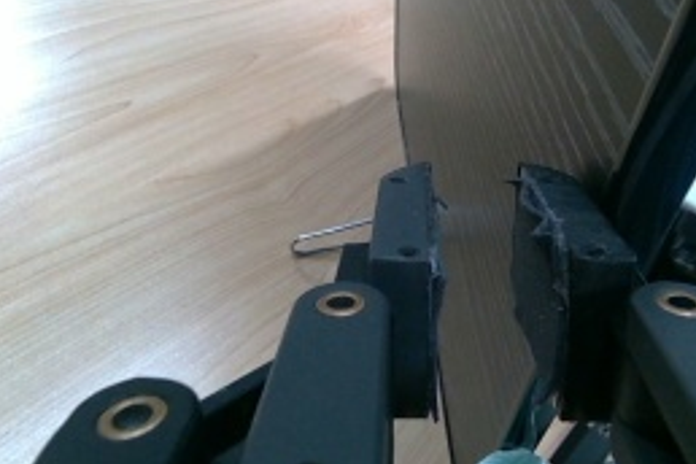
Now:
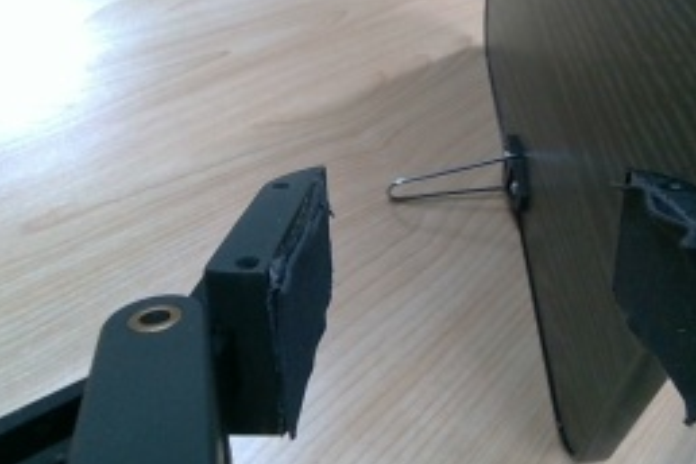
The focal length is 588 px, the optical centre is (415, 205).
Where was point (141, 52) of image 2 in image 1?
[35, 106]
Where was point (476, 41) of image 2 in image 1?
[388, 83]
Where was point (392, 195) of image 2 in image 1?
[296, 250]
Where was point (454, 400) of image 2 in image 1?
hidden
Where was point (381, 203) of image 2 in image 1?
[285, 259]
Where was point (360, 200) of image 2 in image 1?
[263, 257]
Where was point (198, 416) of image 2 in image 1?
on the gripper
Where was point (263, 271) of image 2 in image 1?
on the gripper
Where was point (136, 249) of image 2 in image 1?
[23, 323]
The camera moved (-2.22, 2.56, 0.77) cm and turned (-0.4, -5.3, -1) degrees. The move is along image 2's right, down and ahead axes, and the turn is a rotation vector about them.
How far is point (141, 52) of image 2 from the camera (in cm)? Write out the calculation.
Same point in image 1: (35, 106)
Lens distortion: small
Without the rotation = (35, 106) rotated by (0.4, 5.3, 1) degrees = (109, 101)
Parallax in y = 101 - 52 = 49 px
Pixels from centre = 101 - 205 = -104 px
Depth = (focal length × move down - pixels from centre × move ahead) / parallax = (588 × 2.56 - (-104) × 0.77) / 49 = (1505.28 - (-80.08)) / 49 = 1585.36 / 49 = 32.4 cm
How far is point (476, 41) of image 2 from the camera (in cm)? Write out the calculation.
Same point in image 1: (388, 83)
Lens distortion: small
Without the rotation = (388, 83) rotated by (0.4, 5.3, 1) degrees = (445, 79)
Parallax in y = 79 - 41 = 38 px
Pixels from centre = 79 - 205 = -126 px
Depth = (focal length × move down - pixels from centre × move ahead) / parallax = (588 × 2.56 - (-126) × 0.77) / 38 = (1505.28 - (-97.02)) / 38 = 1602.3 / 38 = 42.2 cm
